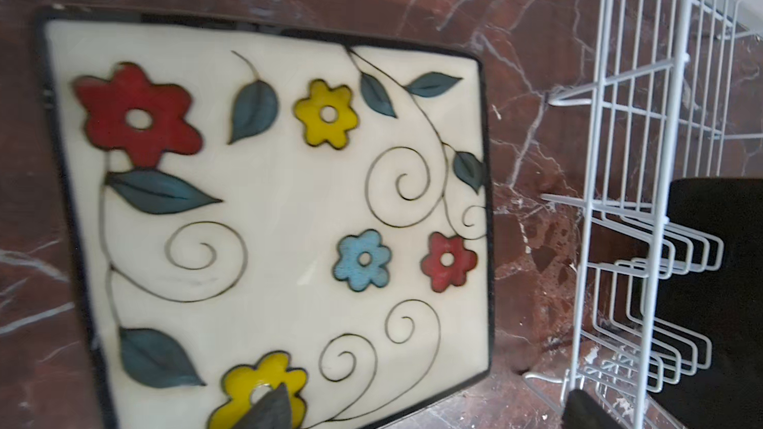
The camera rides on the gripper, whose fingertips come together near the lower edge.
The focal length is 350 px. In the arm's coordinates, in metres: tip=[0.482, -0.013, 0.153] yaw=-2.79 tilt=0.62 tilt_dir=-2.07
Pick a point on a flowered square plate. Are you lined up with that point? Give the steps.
Flowered square plate: at (277, 226)
Where the gripper would land if lowered vertically: (323, 292)
Error right in the picture ≈ -0.024 m
Error up in the picture ≈ 0.038 m
Picture right, in the arm's axes = (cos(yaw), sin(yaw)) = (cos(-2.79), sin(-2.79)) = (-0.939, -0.344)
Picture up, in the arm's axes = (-sin(yaw), cos(yaw)) = (0.344, -0.939)
Move = error right * picture right + error up * picture up = -0.024 * (-0.939, -0.344) + 0.038 * (0.344, -0.939) = (0.036, -0.027) m
New position = tip + move = (0.482, -0.013) + (0.036, -0.027) = (0.518, -0.040) m
Distance to move = sqrt(0.036^2 + (-0.027)^2) = 0.045 m
Lined up (within 0.02 m)? 0.045 >= 0.02, so no
